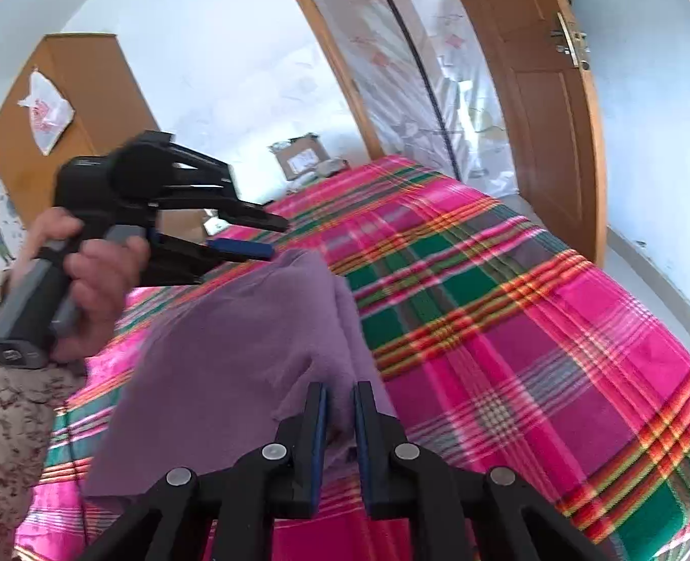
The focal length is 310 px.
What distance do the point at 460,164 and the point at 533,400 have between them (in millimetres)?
1862

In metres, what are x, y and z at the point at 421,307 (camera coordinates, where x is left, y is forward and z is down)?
(-0.054, 0.215, 0.019)

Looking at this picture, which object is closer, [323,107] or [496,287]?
[496,287]

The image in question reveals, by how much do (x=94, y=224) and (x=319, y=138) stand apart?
144.3cm

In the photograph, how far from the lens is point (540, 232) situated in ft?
0.748

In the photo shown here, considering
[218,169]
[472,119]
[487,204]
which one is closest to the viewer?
[218,169]

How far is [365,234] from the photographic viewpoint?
13.84 inches

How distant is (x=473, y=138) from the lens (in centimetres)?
161.4

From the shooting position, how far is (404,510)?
0.189 ft

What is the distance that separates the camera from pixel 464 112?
60.34 inches

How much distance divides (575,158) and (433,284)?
3.424ft

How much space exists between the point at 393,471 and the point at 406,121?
1826 mm

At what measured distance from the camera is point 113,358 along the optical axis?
0.389 meters

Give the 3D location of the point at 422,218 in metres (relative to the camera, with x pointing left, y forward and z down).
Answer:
(-0.084, 0.327, -0.068)

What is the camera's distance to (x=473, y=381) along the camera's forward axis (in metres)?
0.150

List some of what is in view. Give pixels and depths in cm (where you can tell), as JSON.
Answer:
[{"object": "plastic-curtained doorway", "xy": [409, 54], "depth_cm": 136.9}, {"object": "wooden wardrobe", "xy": [102, 92]}, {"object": "wooden door", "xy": [546, 105], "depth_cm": 87.5}]

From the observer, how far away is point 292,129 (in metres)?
1.401

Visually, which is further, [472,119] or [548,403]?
[472,119]
